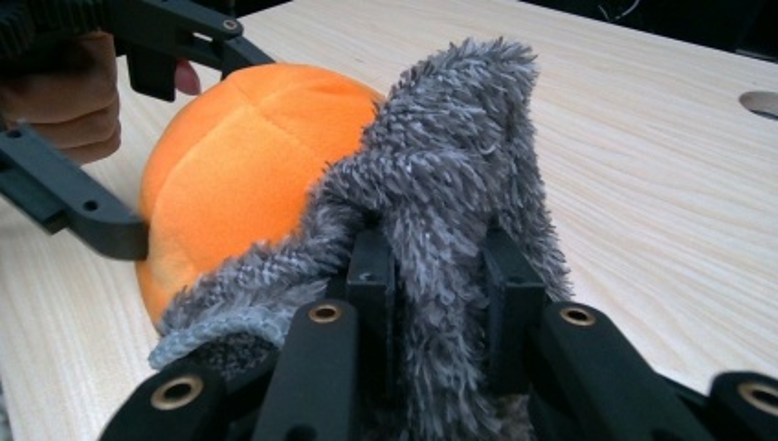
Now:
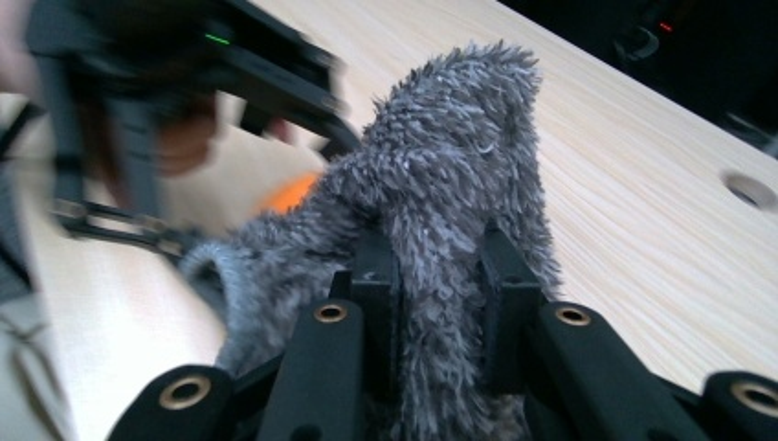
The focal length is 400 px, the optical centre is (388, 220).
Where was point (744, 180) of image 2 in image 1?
[766, 98]
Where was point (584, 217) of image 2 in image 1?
[585, 173]
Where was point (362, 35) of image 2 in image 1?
[323, 46]
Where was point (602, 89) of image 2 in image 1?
[584, 42]
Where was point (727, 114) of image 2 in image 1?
[740, 52]
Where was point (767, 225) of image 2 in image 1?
out of view
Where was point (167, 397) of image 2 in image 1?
on the gripper
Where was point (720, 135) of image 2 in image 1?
[727, 58]
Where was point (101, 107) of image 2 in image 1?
out of view
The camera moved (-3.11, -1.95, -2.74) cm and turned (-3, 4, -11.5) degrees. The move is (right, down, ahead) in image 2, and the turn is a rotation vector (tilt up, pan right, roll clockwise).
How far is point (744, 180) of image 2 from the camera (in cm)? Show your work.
In image 1: (766, 98)
Lens distortion: small
Corrected for the turn = (766, 98) rotated by (3, -4, 11.5) degrees = (738, 155)
Shift in y = 155 - 180 = -25 px
Pixels from centre = 155 - 220 = -65 px
Depth = (focal length * move down - pixels from centre * move ahead) / shift = (400 * (-1.95) - (-65) * (-2.74)) / (-25) = (-780 - 178.1) / (-25) = -958.1 / (-25) = 38.3 cm
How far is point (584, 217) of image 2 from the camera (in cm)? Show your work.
In image 1: (585, 173)
Lens distortion: small
Corrected for the turn = (585, 173) rotated by (3, -4, 11.5) degrees = (560, 190)
Shift in y = 190 - 217 = -27 px
Pixels from centre = 190 - 220 = -30 px
Depth = (focal length * move down - pixels from centre * move ahead) / shift = (400 * (-1.95) - (-30) * (-2.74)) / (-27) = (-780 - 82.2) / (-27) = -862.2 / (-27) = 31.9 cm
